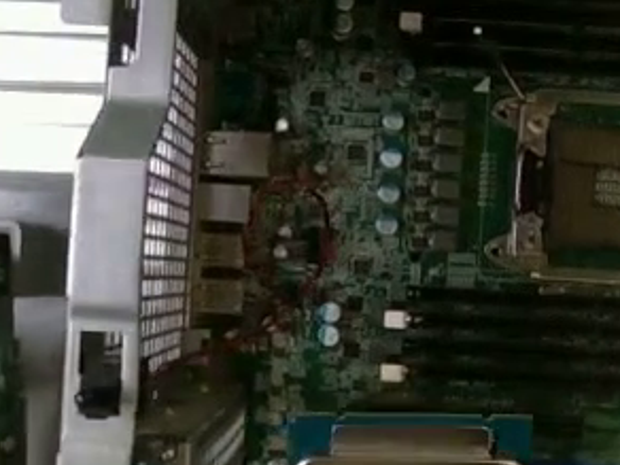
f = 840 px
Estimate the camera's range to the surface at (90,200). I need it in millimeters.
around 194 mm
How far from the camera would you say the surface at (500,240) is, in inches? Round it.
around 13 in
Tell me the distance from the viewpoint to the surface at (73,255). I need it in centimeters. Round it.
around 19 cm
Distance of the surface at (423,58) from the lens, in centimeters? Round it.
around 35 cm
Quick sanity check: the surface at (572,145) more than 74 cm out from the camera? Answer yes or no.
no
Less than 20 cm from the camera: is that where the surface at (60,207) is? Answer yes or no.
no
